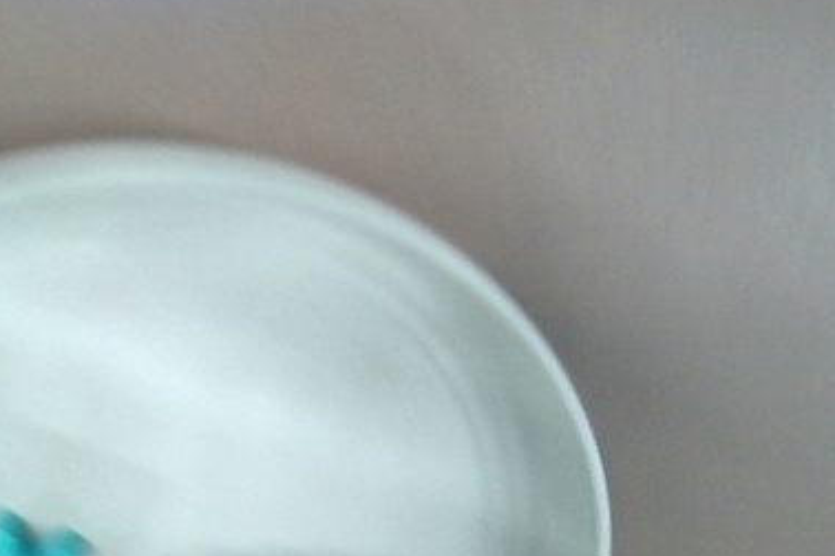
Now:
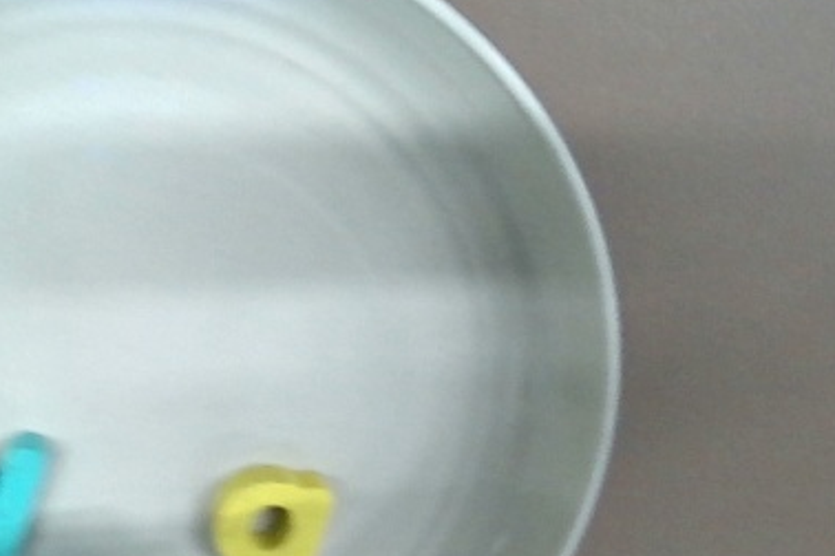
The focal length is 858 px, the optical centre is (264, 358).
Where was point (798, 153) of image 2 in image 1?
out of view
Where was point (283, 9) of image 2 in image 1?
[447, 320]
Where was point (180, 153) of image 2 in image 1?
[307, 375]
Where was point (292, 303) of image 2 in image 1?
[337, 521]
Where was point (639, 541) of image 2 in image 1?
out of view
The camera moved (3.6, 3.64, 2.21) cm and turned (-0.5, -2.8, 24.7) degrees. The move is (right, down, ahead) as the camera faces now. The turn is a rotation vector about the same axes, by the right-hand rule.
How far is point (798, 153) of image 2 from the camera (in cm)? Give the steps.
Same point in image 1: out of view, so can't triangulate
Estimated depth ≈ 19.6 cm
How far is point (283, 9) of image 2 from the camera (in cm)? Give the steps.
Same point in image 1: (447, 320)
Lens distortion: small
With the camera's turn undone = (447, 320) rotated by (0.5, 2.8, -24.7) degrees = (455, 229)
Shift in y = 229 - 9 = 220 px
Pixels from centre = 229 - 358 = -129 px
Depth = (focal length · move down - pixels from centre · move ahead) / shift = (858 · 3.64 - (-129) · 2.21) / 220 = (3123.12 - (-285.09)) / 220 = 3408.21 / 220 = 15.5 cm
